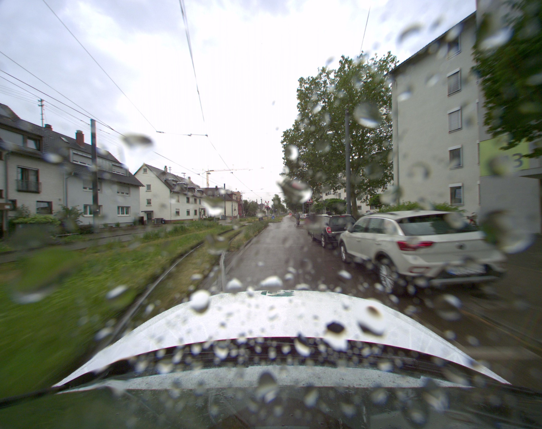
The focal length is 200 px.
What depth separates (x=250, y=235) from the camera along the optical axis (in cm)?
1252

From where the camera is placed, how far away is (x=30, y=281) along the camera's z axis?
427 cm

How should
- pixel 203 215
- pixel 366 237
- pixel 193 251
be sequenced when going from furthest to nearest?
pixel 203 215
pixel 193 251
pixel 366 237

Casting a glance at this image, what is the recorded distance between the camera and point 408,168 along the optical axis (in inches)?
694

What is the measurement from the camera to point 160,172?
42.4 metres

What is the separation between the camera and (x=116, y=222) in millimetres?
26171

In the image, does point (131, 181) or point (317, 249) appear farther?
point (131, 181)

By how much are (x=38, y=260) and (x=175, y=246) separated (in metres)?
4.48

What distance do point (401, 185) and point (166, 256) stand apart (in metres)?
19.2

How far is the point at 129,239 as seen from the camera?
40.6ft

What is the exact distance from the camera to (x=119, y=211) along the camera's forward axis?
88.1 feet

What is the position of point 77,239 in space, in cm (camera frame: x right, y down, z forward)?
(-1414, 185, 1450)

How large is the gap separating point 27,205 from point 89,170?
6887 millimetres

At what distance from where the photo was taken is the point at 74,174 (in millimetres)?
20836

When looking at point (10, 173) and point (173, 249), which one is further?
point (10, 173)

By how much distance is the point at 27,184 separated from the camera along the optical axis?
19682mm

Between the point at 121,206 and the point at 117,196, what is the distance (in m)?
1.40

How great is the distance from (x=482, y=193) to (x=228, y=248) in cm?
1448

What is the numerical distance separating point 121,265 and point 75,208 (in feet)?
66.2

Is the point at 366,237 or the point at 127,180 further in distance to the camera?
the point at 127,180

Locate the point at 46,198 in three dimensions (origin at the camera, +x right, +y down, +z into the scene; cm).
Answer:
(-2066, -133, 1832)

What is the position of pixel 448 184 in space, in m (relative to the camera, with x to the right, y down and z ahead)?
(12.87, -2.08, 15.02)

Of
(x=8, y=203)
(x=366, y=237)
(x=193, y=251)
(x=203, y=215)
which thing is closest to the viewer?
(x=366, y=237)
